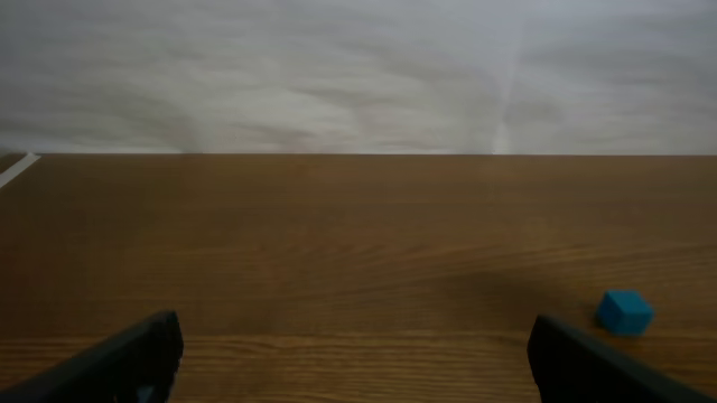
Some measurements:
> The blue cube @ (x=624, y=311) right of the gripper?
Yep.
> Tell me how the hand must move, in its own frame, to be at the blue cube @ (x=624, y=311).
216 mm right, 139 mm down, 169 mm forward.
